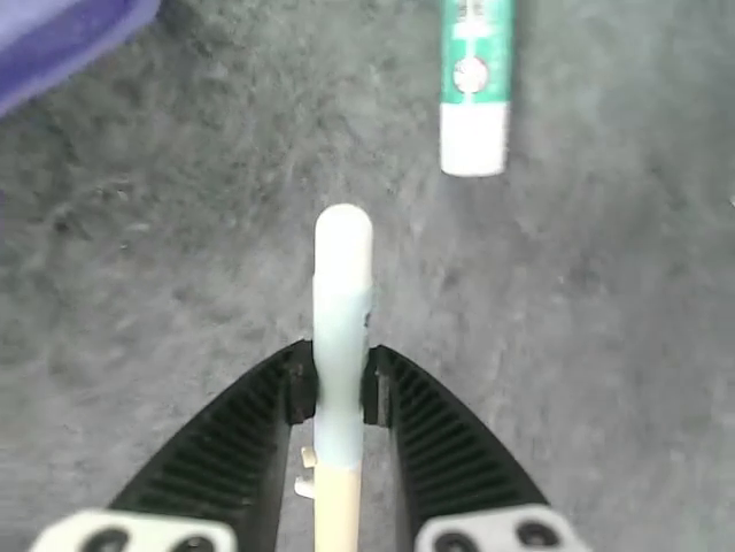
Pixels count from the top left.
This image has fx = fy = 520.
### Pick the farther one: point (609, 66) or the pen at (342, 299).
point (609, 66)

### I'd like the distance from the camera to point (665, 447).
about 24.3 cm

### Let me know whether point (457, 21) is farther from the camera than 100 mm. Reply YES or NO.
YES

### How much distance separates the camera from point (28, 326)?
about 21.5 cm

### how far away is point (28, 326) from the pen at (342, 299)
about 16.5 cm

